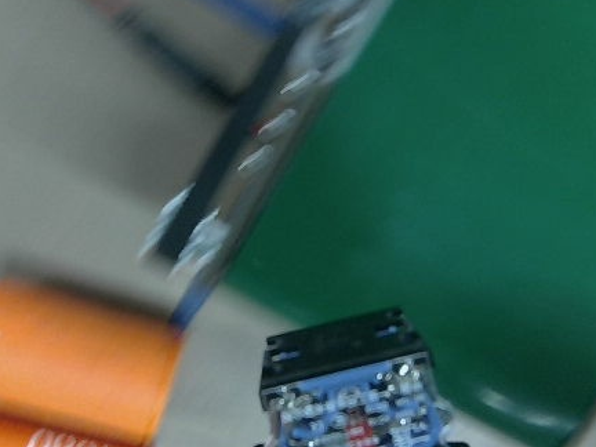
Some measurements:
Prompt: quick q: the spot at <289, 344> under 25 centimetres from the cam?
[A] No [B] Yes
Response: B

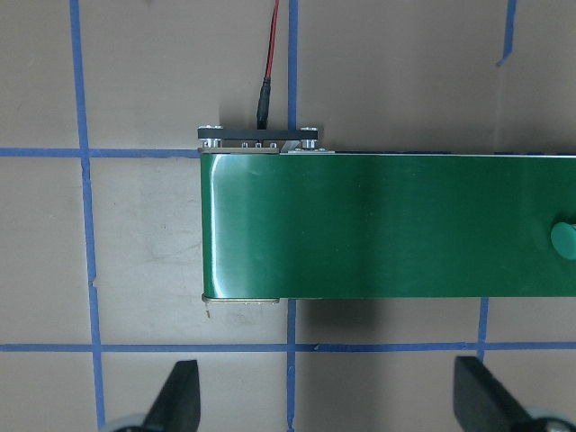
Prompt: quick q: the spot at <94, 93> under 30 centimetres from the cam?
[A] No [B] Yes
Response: A

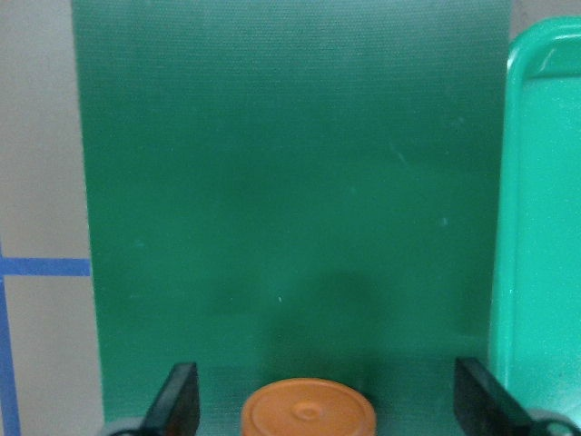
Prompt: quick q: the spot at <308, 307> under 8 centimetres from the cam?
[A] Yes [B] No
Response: B

